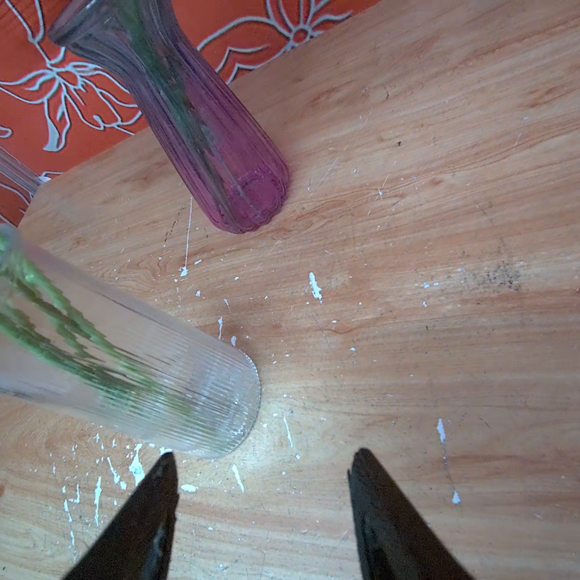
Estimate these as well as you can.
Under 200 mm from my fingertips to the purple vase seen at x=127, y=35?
no
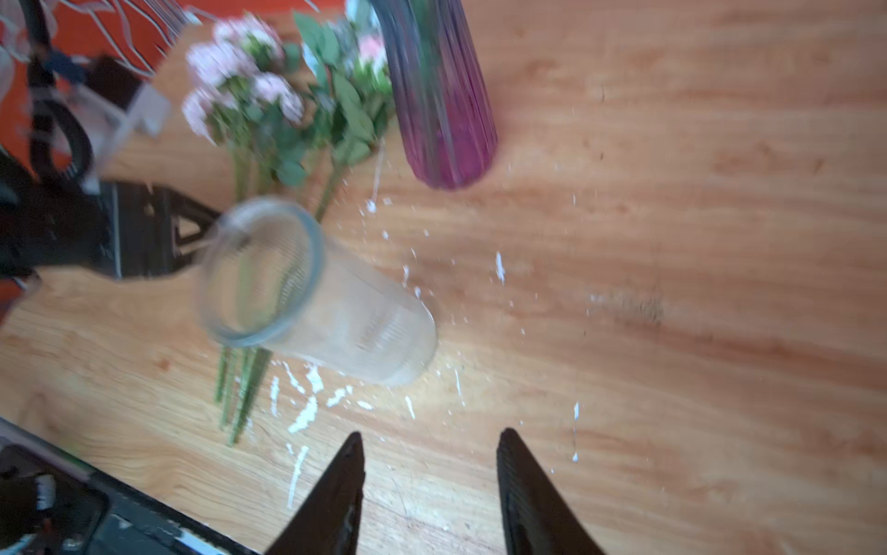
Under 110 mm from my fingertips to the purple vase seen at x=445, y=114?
no
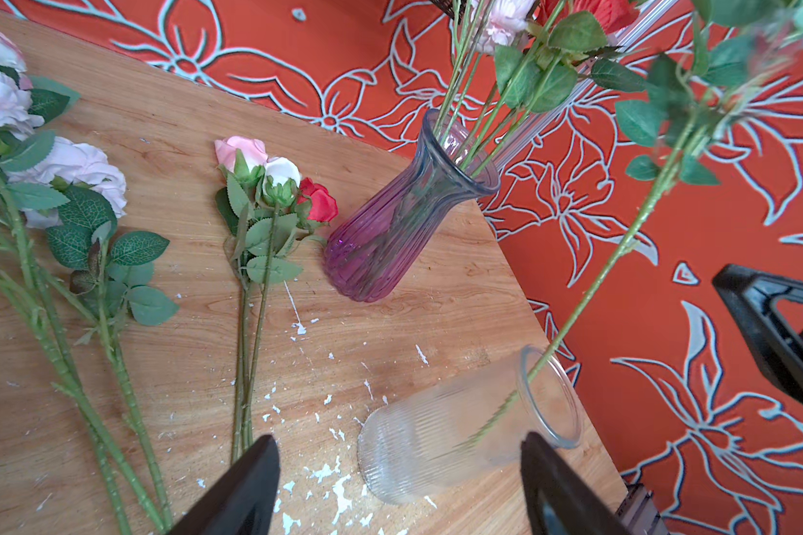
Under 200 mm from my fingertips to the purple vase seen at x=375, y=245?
no
